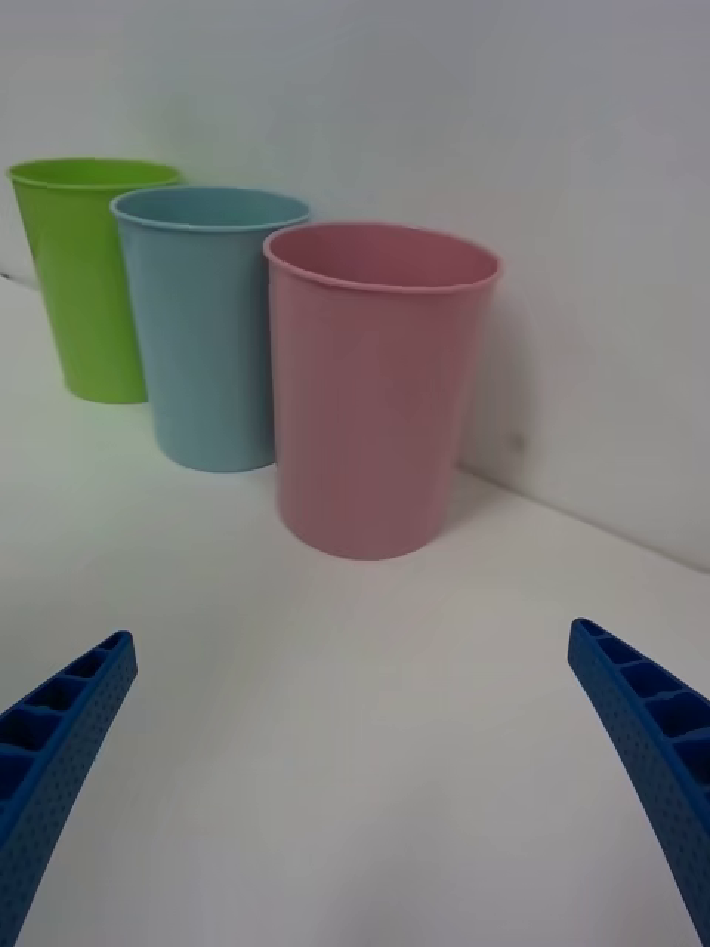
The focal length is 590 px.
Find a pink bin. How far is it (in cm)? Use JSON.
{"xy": [376, 428], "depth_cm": 39.9}
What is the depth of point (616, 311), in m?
0.44
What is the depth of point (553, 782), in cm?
33.1
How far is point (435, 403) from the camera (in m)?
0.40
